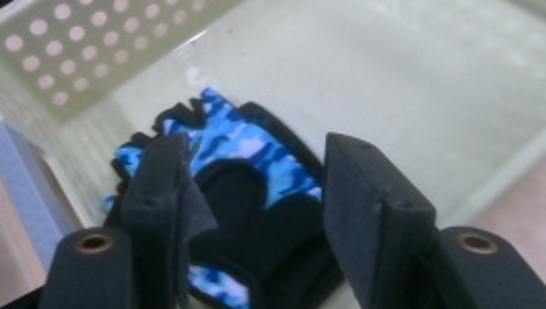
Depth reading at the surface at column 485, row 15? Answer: In this image, the depth of the surface at column 485, row 15 is roughly 27.0 centimeters.
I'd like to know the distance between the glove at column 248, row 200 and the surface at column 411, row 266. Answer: In the real scene, the glove at column 248, row 200 and the surface at column 411, row 266 are separated by 13.6 centimeters, point to point.
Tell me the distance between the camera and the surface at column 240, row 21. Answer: Along the camera's viewing axis, the surface at column 240, row 21 is 29.2 centimeters out.
